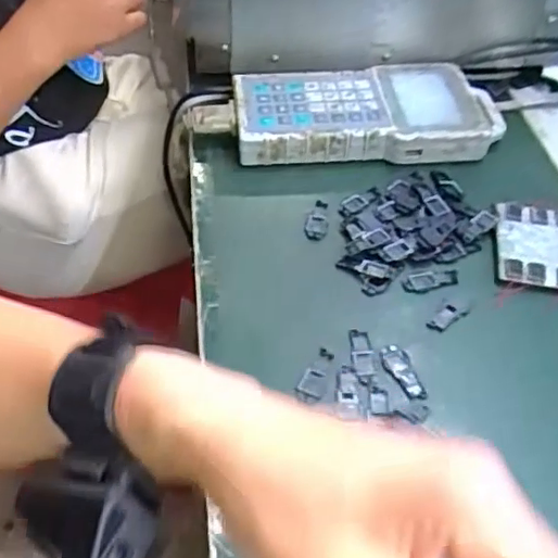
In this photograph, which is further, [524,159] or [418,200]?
[524,159]

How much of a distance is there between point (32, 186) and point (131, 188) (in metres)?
0.100

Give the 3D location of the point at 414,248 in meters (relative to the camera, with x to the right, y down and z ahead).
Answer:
(0.096, -0.022, 0.460)

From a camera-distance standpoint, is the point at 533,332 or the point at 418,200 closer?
the point at 533,332

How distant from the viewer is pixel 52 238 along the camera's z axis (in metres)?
0.664

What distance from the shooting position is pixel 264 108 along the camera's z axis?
534 mm

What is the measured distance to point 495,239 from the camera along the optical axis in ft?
1.541

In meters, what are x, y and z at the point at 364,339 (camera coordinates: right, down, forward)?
(0.055, 0.039, 0.415)

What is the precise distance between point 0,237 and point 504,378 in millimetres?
532

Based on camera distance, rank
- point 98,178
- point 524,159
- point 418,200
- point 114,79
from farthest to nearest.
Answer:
1. point 114,79
2. point 98,178
3. point 524,159
4. point 418,200

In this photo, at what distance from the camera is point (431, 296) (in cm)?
43.8

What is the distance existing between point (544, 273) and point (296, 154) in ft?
0.673

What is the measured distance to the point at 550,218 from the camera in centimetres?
48.9

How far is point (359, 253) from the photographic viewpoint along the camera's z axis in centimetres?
45.5

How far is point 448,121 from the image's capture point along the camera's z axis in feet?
1.701

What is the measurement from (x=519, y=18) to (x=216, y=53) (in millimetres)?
275

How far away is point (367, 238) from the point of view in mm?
463

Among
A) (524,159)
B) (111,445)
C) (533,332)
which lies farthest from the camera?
(524,159)

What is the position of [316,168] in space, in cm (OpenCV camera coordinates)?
(3.0, -8.9, 52.2)

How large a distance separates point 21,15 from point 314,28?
0.275 metres

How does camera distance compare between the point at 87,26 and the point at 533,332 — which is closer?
the point at 533,332

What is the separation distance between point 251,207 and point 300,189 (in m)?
0.041

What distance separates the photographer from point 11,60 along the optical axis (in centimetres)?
61.9
